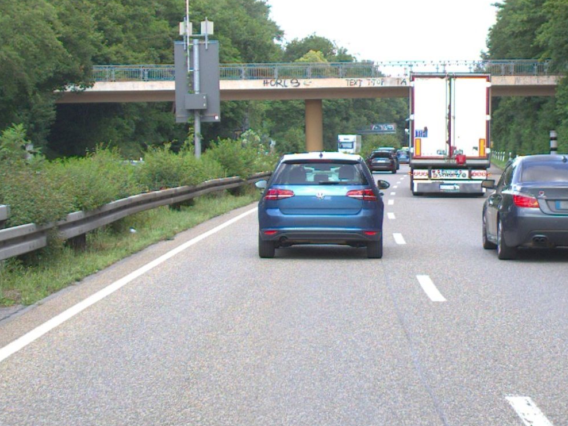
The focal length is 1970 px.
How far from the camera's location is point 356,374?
13.9 m

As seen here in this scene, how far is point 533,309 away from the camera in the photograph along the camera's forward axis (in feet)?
63.7

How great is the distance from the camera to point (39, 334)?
55.3 ft

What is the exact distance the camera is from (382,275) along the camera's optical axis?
81.8ft

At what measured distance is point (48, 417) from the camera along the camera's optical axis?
11.6 m

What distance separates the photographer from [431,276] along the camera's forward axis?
80.1 ft

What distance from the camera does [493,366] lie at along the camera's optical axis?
14406 millimetres

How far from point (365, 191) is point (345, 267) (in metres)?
1.11

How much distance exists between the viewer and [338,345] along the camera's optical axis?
15931 millimetres

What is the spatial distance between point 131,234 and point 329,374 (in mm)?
18810

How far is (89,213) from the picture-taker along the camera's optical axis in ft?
79.7

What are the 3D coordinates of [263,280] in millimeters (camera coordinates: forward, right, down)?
(23881, -251, 817)

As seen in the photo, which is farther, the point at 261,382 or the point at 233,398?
the point at 261,382

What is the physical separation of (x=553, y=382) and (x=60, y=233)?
1037cm

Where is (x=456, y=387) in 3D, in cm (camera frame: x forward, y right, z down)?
(1309, 114, 115)

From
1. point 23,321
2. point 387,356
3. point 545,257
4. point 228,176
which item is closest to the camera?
point 387,356

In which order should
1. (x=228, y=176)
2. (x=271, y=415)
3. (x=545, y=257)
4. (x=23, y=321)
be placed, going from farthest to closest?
(x=228, y=176) → (x=545, y=257) → (x=23, y=321) → (x=271, y=415)

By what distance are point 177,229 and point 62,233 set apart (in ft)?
46.0

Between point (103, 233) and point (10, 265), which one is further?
point (103, 233)

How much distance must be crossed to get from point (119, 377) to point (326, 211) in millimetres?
12241

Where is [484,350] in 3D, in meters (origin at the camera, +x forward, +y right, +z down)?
(15.59, 1.59, 1.08)

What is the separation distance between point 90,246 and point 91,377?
13841 mm

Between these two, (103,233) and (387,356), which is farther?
(103,233)
